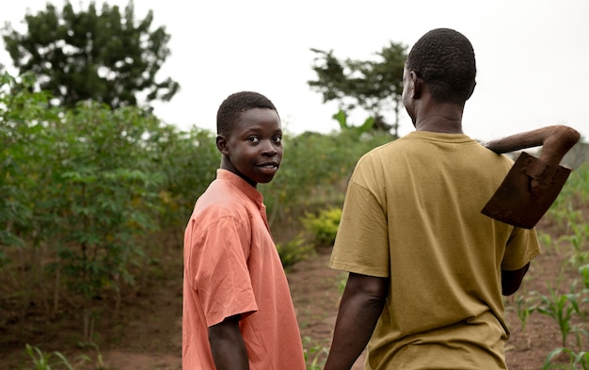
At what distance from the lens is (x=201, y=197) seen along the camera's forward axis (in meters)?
2.07

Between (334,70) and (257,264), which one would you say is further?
(334,70)

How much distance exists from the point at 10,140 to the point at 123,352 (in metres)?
2.22

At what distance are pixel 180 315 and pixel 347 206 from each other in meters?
6.18

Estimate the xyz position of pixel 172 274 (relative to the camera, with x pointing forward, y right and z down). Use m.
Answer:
(9.49, -1.71, 1.25)

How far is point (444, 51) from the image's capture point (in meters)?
1.89

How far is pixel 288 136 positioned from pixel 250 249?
9.59 m

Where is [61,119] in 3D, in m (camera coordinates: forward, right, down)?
(6.65, -2.29, -0.65)

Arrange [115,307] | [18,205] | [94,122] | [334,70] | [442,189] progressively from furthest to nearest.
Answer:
[334,70], [115,307], [94,122], [18,205], [442,189]

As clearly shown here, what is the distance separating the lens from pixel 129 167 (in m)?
6.54

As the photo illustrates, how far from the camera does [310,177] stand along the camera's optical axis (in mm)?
12805

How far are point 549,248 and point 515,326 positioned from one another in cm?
332

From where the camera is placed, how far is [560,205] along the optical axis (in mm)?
11625

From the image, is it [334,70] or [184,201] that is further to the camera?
[334,70]

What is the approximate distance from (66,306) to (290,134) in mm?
5170

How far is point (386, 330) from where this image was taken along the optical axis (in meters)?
1.91

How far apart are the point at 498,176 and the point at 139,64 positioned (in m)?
22.5

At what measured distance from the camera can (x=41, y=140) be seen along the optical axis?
5.83m

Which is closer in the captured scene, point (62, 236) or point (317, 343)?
point (317, 343)

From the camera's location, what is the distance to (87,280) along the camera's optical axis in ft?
21.4

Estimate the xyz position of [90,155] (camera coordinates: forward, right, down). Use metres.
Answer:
(6.18, -1.86, -0.27)

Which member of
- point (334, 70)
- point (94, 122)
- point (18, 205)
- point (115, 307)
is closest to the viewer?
point (18, 205)

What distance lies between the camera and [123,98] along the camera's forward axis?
22594 mm
